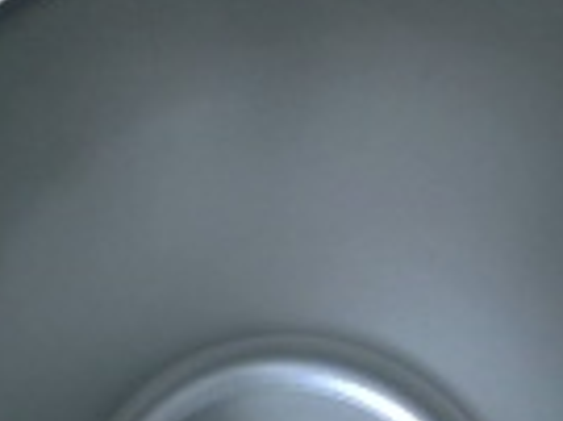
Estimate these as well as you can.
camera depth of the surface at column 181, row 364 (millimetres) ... 107
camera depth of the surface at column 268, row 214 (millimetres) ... 102
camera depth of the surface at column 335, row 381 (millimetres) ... 110
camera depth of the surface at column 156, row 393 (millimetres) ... 106
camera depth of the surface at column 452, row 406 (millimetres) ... 106
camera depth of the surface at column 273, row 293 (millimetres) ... 106
